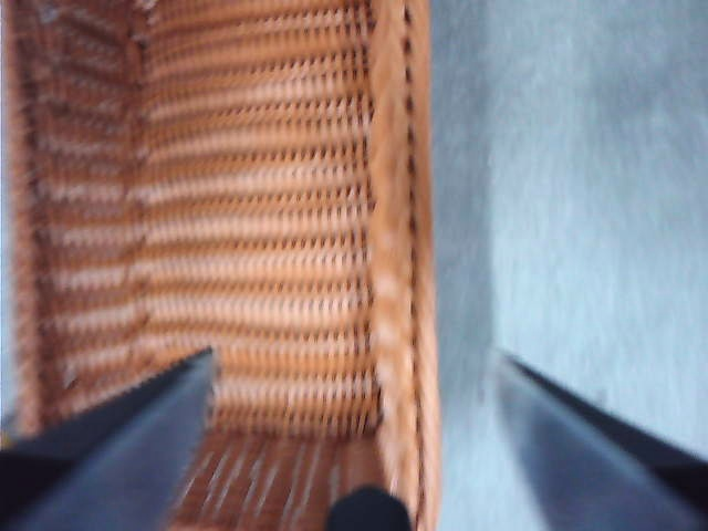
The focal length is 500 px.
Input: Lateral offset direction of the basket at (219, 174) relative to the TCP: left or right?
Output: Left.
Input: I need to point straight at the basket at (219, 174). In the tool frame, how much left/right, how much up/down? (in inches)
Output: 2.9 inches to the left, 0.9 inches up.
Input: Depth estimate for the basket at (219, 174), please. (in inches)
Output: Around 10.2 inches.
